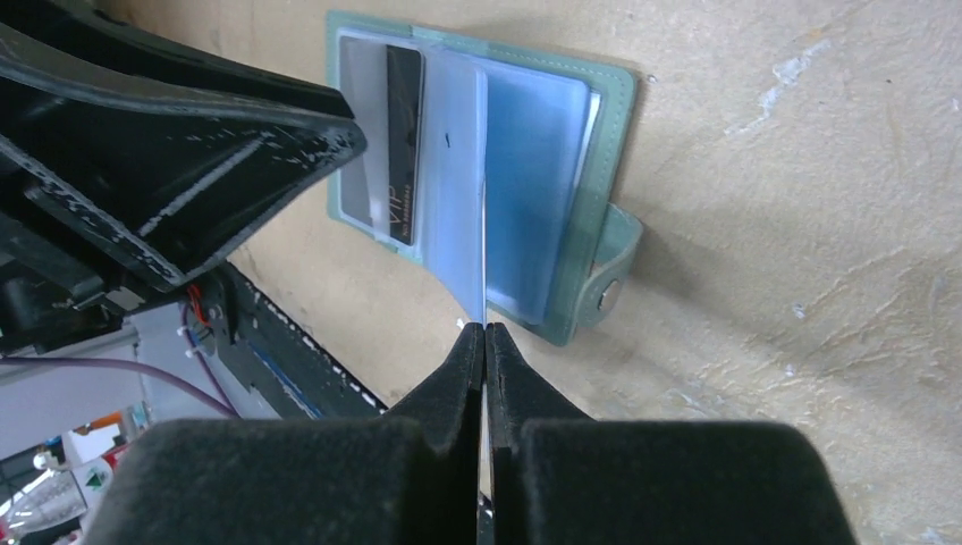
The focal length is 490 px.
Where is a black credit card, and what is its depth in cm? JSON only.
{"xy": [405, 61], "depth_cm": 20.1}
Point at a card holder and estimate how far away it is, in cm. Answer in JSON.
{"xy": [522, 239], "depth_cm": 18.8}
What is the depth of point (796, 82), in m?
0.12
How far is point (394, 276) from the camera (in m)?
0.27
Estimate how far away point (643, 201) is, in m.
0.16
